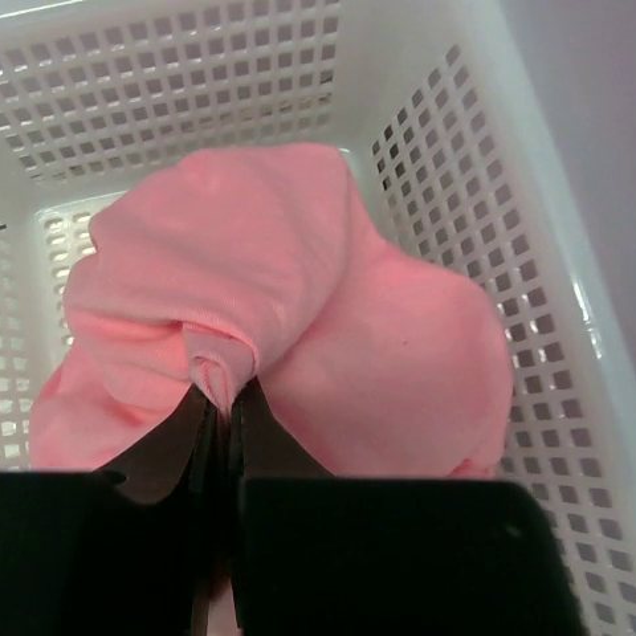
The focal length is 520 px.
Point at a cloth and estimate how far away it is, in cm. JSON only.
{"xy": [241, 265], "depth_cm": 14.5}
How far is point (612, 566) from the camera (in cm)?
17.7
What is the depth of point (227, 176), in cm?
15.6
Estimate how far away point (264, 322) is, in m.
0.136
